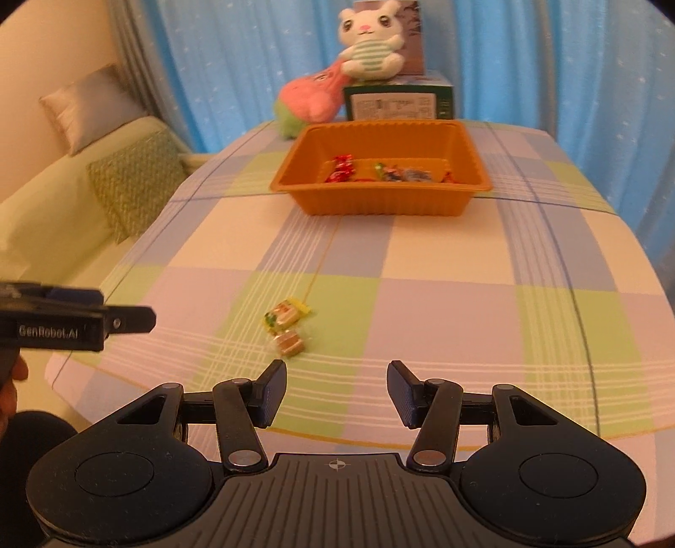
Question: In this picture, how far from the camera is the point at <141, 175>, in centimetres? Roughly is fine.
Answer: That's 102 cm.

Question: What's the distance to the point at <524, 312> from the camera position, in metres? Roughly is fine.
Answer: I'd say 0.27 m.

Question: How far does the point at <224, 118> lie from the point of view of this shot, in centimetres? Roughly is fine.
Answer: Somewhere near 115 cm.

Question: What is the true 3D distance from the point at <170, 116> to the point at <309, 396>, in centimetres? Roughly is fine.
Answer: Around 154 cm.

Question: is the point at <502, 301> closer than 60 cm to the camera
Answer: yes

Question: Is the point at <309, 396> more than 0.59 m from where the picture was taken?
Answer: no

